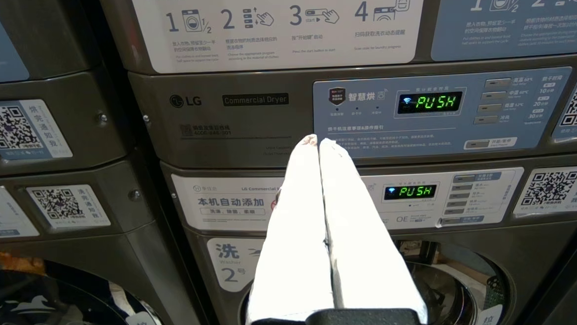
### Say whether the surface at (x=483, y=296) sits closer to the lens than the surface at (x=21, y=59) does.
no

### Say whether the surface at (x=171, y=297) sits closer to the lens than the surface at (x=256, y=17) does.
no

### Say whether the surface at (x=425, y=180) sits closer to the lens than the surface at (x=149, y=78) does.
no

### So how far is the surface at (x=256, y=17) from the surface at (x=483, y=296)? A rough figure will do.
around 64cm

